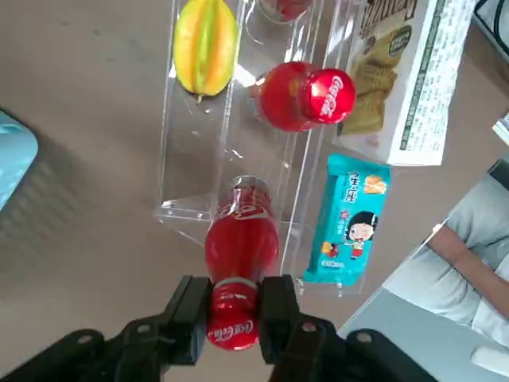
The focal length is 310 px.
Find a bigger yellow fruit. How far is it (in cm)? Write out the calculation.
Position in the image: (206, 44)
Opposite edges: (172, 50), (235, 50)
Apparent size = 235 − 172 = 63 px
Real size ≈ 6.8 cm
Distance from the camera = focal length × real size ÷ apparent size = 310 × 6.8 ÷ 63 = 33.5 cm
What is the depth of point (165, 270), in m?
0.456
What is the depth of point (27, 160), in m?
0.366
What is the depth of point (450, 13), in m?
0.166
